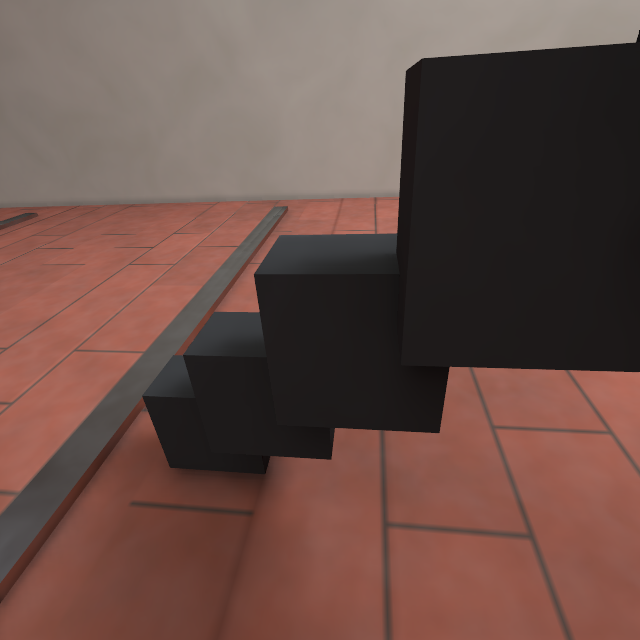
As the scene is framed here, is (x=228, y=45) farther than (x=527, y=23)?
Yes

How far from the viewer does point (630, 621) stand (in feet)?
1.059

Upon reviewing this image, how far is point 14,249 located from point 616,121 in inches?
67.22

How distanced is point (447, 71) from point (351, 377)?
183 millimetres

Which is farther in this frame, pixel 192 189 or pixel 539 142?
pixel 192 189

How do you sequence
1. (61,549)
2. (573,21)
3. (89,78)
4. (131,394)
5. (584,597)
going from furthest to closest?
(89,78), (573,21), (131,394), (61,549), (584,597)

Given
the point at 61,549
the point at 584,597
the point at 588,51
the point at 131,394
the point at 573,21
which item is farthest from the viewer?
the point at 573,21

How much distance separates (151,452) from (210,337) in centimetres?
26.8

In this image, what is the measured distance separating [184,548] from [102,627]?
8.7cm

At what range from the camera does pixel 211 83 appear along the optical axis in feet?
5.158

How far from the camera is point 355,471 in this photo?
46.7 centimetres

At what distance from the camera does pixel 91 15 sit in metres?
1.500

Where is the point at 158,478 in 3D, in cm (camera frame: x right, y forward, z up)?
(-20.5, 47.4, -20.1)

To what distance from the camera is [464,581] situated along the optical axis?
35.6 centimetres

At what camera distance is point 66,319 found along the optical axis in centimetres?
85.7

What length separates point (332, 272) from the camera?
0.740 feet

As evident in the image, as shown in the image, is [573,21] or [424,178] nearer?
[424,178]

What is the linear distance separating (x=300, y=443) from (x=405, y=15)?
1.649 meters

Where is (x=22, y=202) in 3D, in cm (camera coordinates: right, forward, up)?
(-155.4, 195.2, 61.4)

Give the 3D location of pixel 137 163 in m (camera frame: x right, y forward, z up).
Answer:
(-0.869, 1.779, 0.745)

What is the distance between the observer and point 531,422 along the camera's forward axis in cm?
52.0

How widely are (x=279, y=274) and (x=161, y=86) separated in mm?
1805

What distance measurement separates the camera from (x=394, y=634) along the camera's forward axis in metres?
0.324
